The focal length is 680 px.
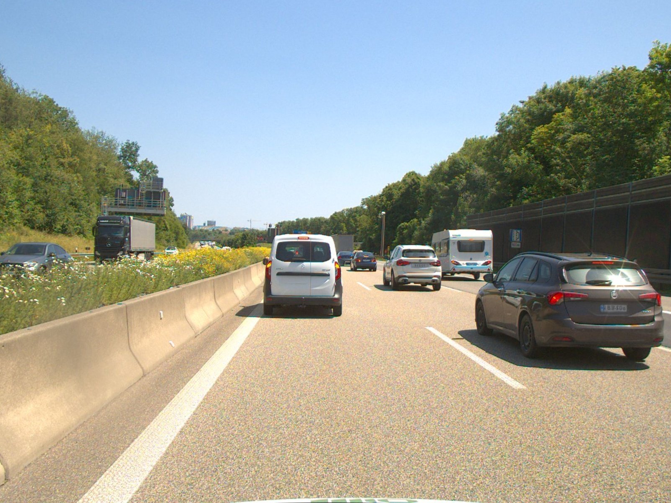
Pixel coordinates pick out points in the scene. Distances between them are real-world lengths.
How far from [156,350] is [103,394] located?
7.88 feet

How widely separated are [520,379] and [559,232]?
117 feet

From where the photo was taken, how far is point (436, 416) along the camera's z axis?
625 centimetres

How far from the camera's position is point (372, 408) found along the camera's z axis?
21.4ft

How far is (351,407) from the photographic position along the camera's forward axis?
21.5 ft

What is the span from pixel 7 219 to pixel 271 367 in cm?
6976

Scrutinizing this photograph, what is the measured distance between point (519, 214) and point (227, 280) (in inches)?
1446

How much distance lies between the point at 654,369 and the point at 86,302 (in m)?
7.17

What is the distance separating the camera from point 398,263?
2551cm

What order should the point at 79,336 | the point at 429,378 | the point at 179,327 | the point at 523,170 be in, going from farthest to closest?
the point at 523,170 > the point at 179,327 > the point at 429,378 > the point at 79,336

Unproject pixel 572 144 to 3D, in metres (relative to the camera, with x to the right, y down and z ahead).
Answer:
(15.82, -6.79, 45.38)

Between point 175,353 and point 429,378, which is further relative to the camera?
point 175,353

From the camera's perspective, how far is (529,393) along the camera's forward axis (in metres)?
7.33

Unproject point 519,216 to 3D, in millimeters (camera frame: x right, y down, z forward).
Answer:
(13484, -2433, 49737)

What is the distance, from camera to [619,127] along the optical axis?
3988 cm

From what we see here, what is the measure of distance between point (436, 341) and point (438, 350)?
32.9 inches

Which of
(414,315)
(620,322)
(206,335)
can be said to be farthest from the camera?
(414,315)

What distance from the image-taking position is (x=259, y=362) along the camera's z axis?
9024 mm

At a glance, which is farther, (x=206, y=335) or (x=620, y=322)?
(x=206, y=335)

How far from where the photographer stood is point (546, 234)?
43836 mm

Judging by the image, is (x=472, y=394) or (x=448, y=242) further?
(x=448, y=242)

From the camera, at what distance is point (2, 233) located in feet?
220

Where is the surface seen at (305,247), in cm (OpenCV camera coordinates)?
(-66, -8, 1467)
